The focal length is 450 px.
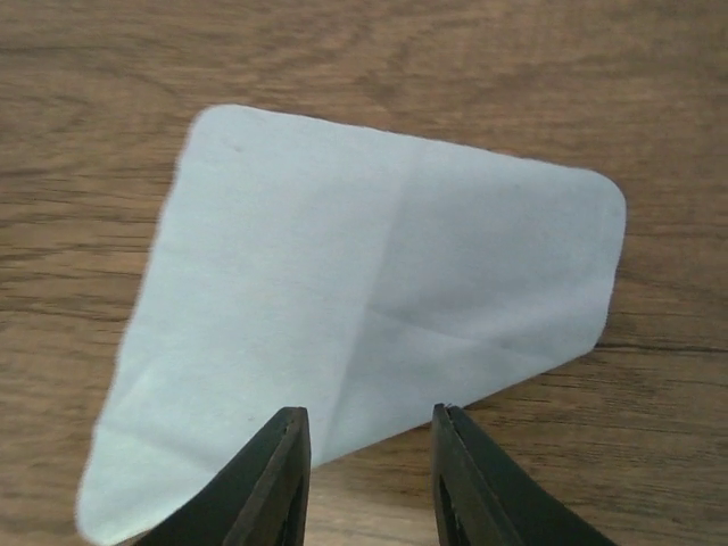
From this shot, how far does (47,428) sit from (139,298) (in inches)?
2.02

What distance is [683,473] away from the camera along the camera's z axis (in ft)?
0.354

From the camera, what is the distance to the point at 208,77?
0.491 feet

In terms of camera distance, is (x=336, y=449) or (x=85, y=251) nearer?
(x=336, y=449)

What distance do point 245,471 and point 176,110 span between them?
0.419 feet

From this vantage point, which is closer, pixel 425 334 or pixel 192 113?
pixel 425 334

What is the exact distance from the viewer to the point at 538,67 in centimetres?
12.9

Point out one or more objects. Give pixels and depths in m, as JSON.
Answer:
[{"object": "light blue cloth", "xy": [375, 284], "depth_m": 0.128}]

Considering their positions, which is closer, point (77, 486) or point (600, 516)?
point (600, 516)

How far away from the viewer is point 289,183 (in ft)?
0.454

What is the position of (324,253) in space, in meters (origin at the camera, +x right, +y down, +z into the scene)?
(-0.011, -0.006, 0.133)

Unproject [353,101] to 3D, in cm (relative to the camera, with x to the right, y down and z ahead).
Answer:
(-0.3, -5.3, 13.8)

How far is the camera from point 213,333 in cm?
13.6

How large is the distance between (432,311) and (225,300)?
6.3 centimetres

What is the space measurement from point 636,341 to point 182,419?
13.0 cm

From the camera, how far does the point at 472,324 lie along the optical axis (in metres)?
0.122

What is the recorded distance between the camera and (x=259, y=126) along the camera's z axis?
0.143m

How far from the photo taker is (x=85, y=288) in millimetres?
146
